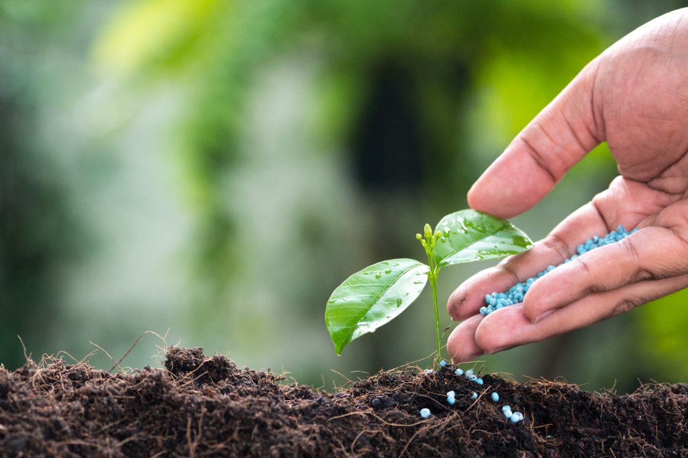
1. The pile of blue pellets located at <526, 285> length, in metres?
0.066 m
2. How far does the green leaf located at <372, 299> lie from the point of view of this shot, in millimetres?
258 mm
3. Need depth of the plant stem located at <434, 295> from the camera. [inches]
10.4 in
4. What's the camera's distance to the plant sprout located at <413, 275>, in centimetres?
26.7 cm
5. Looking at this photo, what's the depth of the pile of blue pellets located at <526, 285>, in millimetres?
298 mm
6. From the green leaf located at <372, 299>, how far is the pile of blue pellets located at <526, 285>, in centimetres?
7.2 cm
